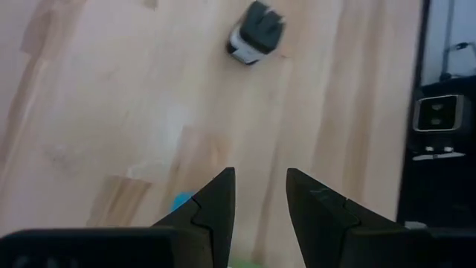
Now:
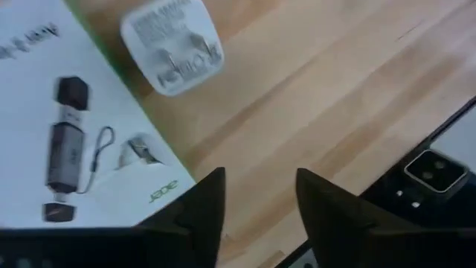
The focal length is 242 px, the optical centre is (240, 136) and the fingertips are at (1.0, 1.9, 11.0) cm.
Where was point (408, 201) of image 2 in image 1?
[440, 149]
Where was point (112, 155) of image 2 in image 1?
out of view
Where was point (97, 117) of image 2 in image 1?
out of view
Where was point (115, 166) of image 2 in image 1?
out of view
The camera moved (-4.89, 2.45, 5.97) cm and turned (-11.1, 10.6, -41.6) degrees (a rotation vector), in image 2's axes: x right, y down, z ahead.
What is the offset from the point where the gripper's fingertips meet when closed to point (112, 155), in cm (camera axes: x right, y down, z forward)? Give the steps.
Same point in image 1: out of view, so can't triangulate
Depth by eye ~ 11.9 cm
Right of the camera = (x - centre x) * depth / focal length = (112 - 240) * 11.9 / 242 = -6.3 cm
Down from the camera = (y - centre y) * depth / focal length = (155 - 136) * 11.9 / 242 = 0.9 cm
Offset = (right, down, depth) - fingertips = (-6.3, 0.9, 11.9) - (1.0, 1.9, 11.0) = (-7.3, -1.0, 0.9) cm
Between the fingers? no
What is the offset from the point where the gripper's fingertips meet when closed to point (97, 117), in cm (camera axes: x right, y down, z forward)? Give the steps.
Same point in image 1: out of view, so can't triangulate
Depth by eye ~ 10.8 cm
Right of the camera = (x - centre x) * depth / focal length = (97 - 240) * 10.8 / 242 = -6.4 cm
Down from the camera = (y - centre y) * depth / focal length = (117 - 136) * 10.8 / 242 = -0.8 cm
Offset = (right, down, depth) - fingertips = (-6.4, -0.8, 10.8) - (1.0, 1.9, 11.0) = (-7.4, -2.7, -0.2) cm
Between the fingers? no
